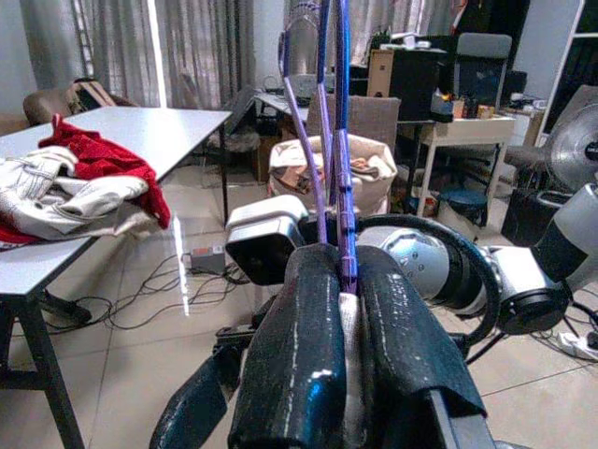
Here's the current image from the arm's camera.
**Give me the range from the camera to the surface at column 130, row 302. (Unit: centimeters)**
approximately 146.0 cm

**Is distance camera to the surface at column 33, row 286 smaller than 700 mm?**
yes

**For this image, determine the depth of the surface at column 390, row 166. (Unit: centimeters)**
approximately 111.1 cm

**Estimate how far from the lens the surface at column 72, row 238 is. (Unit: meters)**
approximately 0.663 m

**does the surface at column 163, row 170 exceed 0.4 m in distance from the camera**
yes

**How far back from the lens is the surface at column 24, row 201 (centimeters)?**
approximately 66.3 cm

